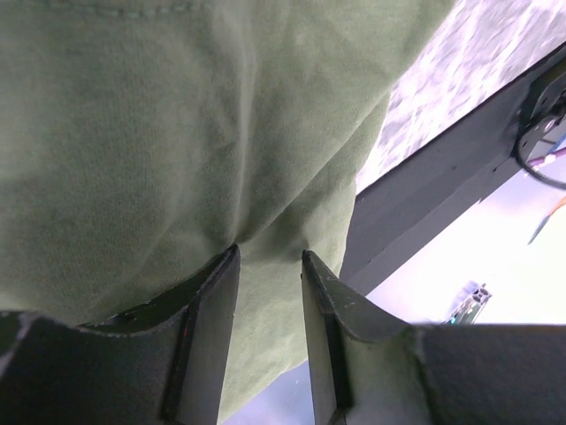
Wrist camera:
Checking: how far is the surface at (66, 148) from my camera right now?
Approx. 0.087 m.

I'm checking: the surface at (522, 247) further than 0.9 m from the camera?
No.

The surface at (121, 73) is less than 0.2 m from camera, true?
Yes.

When you look at this photo, can you tell me which of the two, the surface at (302, 195) or the surface at (283, 16), is positioned farther away from the camera that took it?
The surface at (302, 195).

